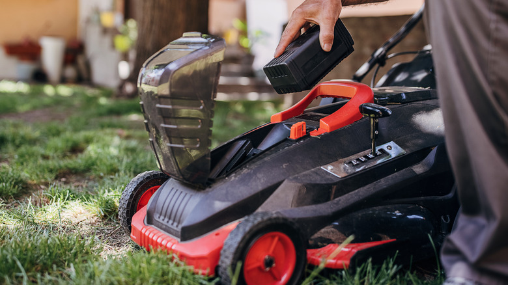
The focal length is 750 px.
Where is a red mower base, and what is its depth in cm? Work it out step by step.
Location: (255, 255)
Edges: (132, 239), (394, 239)
Span in the image = 394 - 132 = 262 px
Physical span ≈ 42.6 cm
Depth = focal length × physical span / span in the image = 750 × 42.6 / 262 = 121.9 cm
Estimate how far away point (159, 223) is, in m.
1.321
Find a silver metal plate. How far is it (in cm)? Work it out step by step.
Location: (363, 160)
Edges: (323, 169), (402, 149)
Span in the image = √((402 - 323)² + (169 - 149)²) = 81 px
Physical span ≈ 14.8 cm
Depth = focal length × physical span / span in the image = 750 × 14.8 / 81 = 137.0 cm
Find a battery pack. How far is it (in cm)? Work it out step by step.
Location: (308, 60)
Edges: (271, 83), (350, 34)
Span in the image = √((350 - 271)² + (83 - 34)²) = 93 px
Physical span ≈ 17.3 cm
Depth = focal length × physical span / span in the image = 750 × 17.3 / 93 = 139.5 cm
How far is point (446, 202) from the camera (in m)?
1.410
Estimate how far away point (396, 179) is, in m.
1.366
